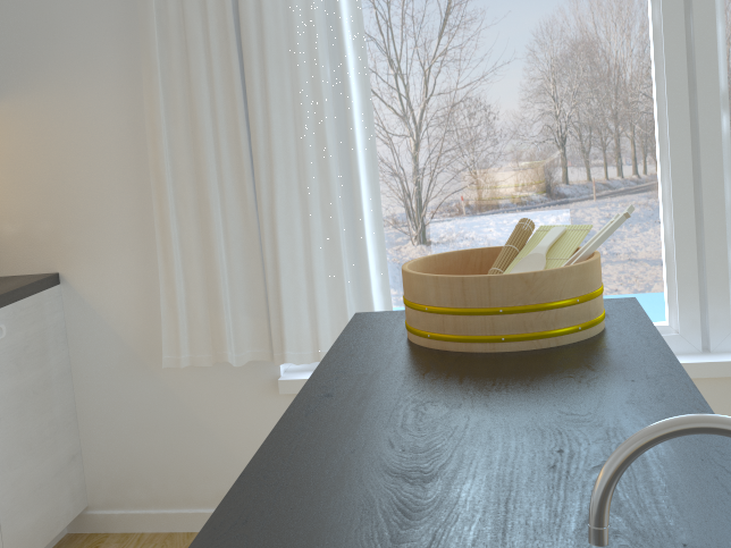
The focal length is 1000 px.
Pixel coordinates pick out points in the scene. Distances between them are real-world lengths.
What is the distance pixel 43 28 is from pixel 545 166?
5.69 feet

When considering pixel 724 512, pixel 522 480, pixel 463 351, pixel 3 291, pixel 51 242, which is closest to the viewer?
pixel 724 512

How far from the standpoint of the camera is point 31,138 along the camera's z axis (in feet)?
11.1

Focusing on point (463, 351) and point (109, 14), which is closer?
point (463, 351)

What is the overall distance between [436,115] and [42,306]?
1456 mm

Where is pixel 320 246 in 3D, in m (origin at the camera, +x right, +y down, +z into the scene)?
(-0.14, -0.09, 3.20)

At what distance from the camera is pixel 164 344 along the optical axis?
132 inches

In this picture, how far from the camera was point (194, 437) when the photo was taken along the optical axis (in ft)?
11.4

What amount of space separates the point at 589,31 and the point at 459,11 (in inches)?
16.1

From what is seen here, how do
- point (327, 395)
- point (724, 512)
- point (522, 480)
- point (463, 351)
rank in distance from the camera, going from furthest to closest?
point (463, 351)
point (327, 395)
point (522, 480)
point (724, 512)

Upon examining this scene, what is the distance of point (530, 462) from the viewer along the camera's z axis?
1.24m

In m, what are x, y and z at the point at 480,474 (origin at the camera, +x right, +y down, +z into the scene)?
(0.14, 0.24, 1.21)

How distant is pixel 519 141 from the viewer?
10.7 feet

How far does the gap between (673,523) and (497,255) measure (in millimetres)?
1131

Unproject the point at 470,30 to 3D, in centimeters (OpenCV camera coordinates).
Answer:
(33, -78, 322)

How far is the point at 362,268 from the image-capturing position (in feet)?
10.5

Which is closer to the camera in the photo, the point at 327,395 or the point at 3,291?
the point at 327,395

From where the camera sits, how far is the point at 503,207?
3299 mm

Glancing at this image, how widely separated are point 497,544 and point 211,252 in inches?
92.1

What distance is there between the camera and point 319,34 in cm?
311

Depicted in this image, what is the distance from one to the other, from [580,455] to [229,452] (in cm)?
237

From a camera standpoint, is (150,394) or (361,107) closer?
(361,107)

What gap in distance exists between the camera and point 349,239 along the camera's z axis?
3.23 meters
